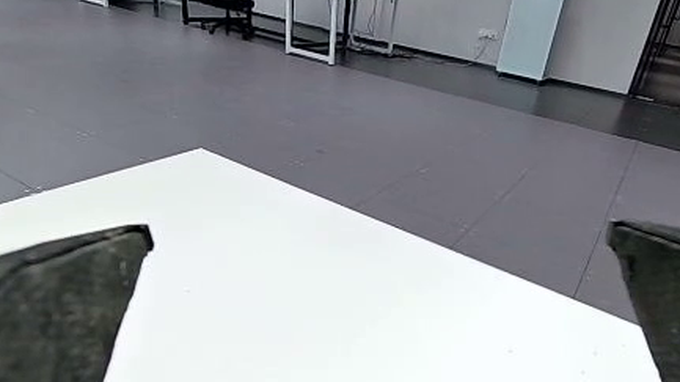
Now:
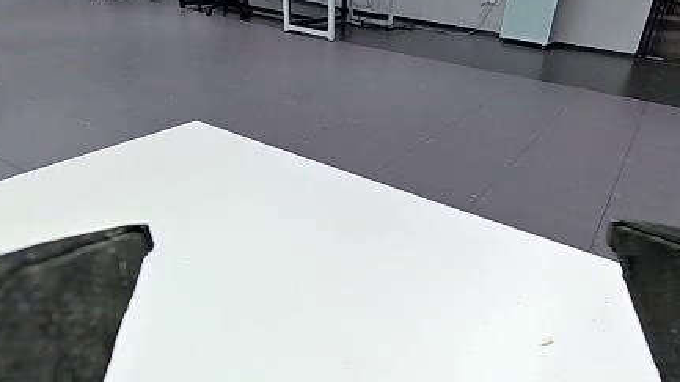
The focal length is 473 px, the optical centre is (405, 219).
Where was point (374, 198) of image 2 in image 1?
[371, 235]
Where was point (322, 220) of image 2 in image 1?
[319, 256]
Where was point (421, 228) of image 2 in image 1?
[415, 267]
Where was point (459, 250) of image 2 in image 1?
[451, 292]
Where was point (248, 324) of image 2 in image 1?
[244, 360]
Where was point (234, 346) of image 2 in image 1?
out of view
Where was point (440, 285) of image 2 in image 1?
[432, 326]
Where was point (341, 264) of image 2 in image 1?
[337, 302]
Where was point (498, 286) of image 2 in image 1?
[488, 330]
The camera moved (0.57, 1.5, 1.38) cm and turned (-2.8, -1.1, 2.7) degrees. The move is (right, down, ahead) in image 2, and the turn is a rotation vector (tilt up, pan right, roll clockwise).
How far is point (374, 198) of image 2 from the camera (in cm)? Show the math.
In image 1: (371, 235)
Lens distortion: small
Without the rotation = (371, 235) rotated by (2.8, 1.1, -2.7) degrees = (380, 213)
Disparity in y = 213 - 198 = 15 px
Pixels from centre = 213 - 219 = -6 px
Depth = (focal length · move down - pixels from centre · move ahead) / disparity = (473 · 1.5 - (-6) · 1.38) / 15 = (709.5 - (-8.28)) / 15 = 717.78 / 15 = 47.9 cm
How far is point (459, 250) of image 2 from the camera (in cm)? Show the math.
In image 1: (451, 292)
Lens distortion: small
Without the rotation = (451, 292) rotated by (2.8, 1.1, -2.7) degrees = (463, 266)
Disparity in y = 266 - 250 = 16 px
Pixels from centre = 266 - 219 = 47 px
Depth = (focal length · move down - pixels from centre · move ahead) / disparity = (473 · 1.5 - 47 · 1.38) / 16 = (709.5 - 64.86) / 16 = 644.64 / 16 = 40.3 cm
